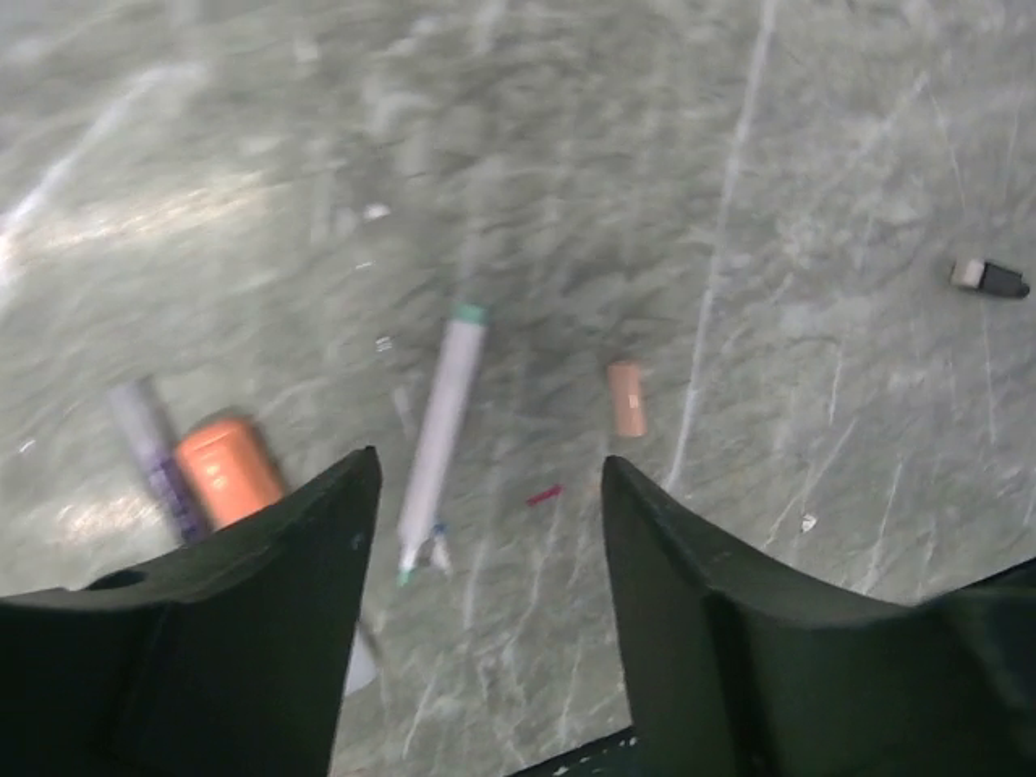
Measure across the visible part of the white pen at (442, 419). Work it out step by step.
Physical span ≈ 9.5 cm
Opposite edges: (423, 546), (460, 306)
Span in the image = sqrt((460 - 423)^2 + (546 - 306)^2) = 243 px
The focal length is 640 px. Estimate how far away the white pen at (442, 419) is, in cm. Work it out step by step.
Depth = focal length * physical span / span in the image = 640 * 9.5 / 243 = 25.0 cm
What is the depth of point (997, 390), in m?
0.322
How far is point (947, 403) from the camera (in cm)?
31.5
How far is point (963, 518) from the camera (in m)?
0.334
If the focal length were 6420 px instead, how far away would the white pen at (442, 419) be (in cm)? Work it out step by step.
Depth = focal length * physical span / span in the image = 6420 * 9.5 / 243 = 251.0 cm
